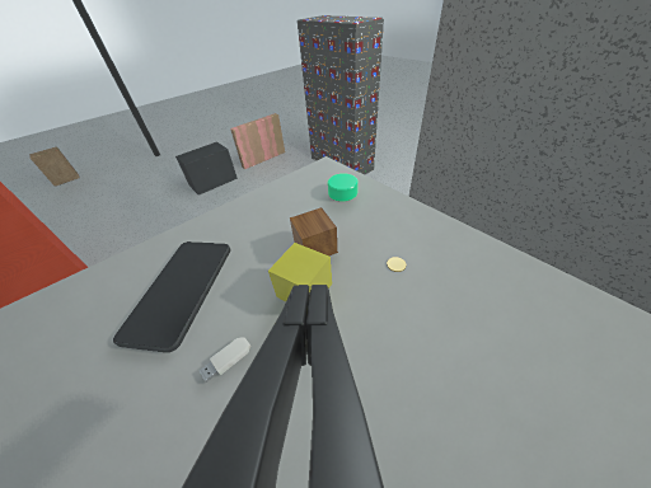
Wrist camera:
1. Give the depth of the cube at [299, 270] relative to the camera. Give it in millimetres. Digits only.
271
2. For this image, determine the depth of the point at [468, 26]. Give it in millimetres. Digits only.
535
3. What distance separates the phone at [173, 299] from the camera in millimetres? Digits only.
301
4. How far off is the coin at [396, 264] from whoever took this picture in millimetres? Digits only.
324
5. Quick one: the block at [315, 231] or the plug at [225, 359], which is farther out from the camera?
block
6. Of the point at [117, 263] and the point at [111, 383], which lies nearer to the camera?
point at [111, 383]
